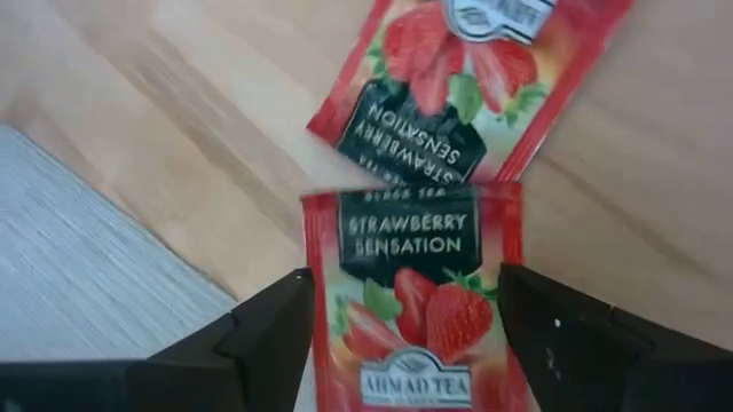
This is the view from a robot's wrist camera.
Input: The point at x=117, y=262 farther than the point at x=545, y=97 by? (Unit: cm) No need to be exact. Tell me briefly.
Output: 6cm behind.
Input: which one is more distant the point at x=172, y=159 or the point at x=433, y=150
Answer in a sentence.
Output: That would be the point at x=172, y=159.
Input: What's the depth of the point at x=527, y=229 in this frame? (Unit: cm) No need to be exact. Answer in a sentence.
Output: I'd say 10cm.
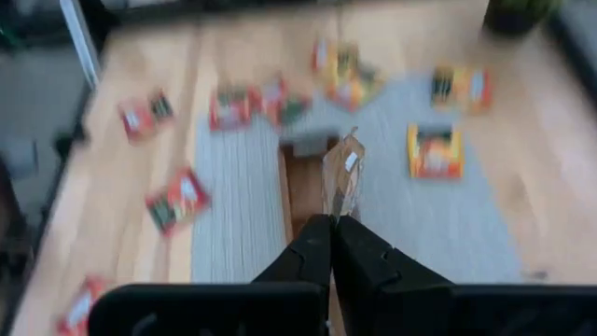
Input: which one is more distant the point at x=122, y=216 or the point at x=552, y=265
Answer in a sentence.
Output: That would be the point at x=122, y=216.
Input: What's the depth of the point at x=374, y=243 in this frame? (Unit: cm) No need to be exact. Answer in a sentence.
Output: I'd say 8cm.
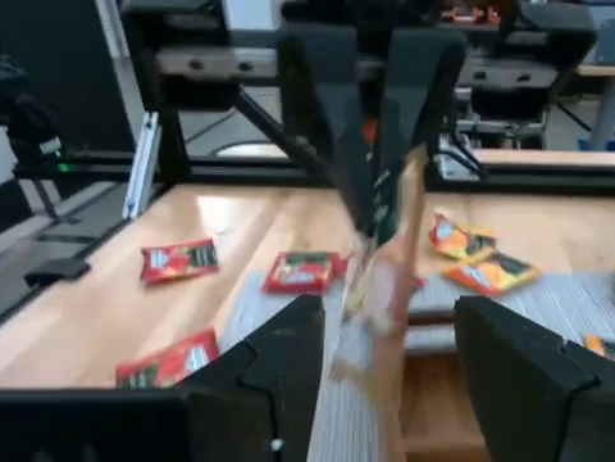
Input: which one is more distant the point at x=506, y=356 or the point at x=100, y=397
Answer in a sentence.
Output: That would be the point at x=506, y=356.
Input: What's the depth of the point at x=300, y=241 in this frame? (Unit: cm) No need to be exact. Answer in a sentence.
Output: I'd say 48cm.
